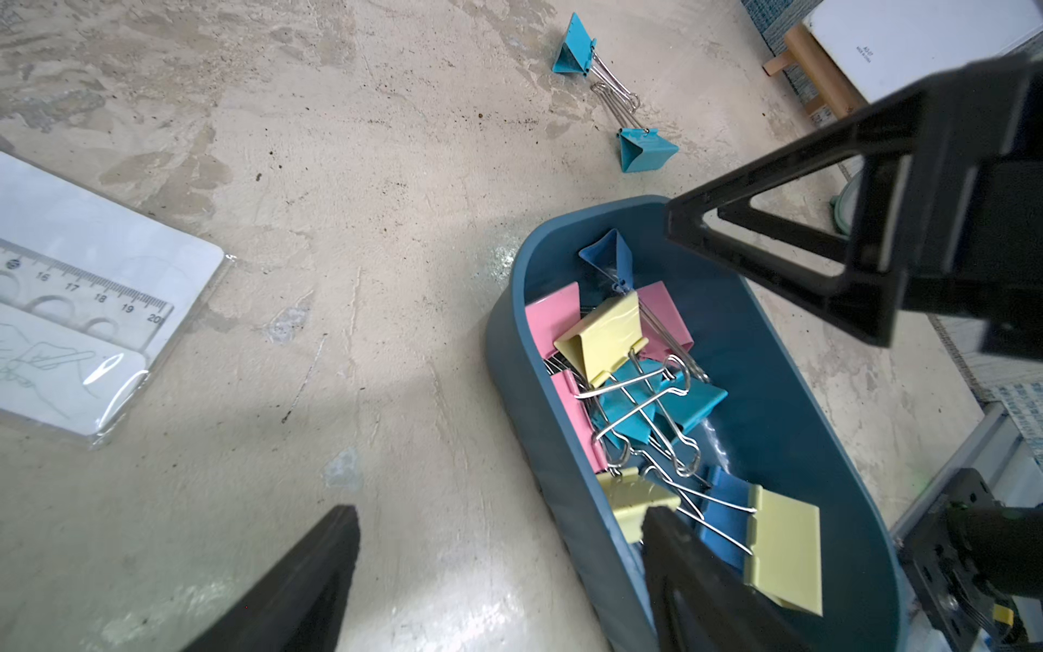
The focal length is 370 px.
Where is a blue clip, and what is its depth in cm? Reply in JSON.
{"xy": [646, 150], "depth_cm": 30.4}
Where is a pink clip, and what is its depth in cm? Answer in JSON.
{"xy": [653, 295], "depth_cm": 23.9}
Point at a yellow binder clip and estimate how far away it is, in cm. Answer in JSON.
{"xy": [595, 345], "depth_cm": 20.2}
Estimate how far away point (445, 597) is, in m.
0.157
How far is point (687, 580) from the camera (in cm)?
7.5
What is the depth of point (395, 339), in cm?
18.6
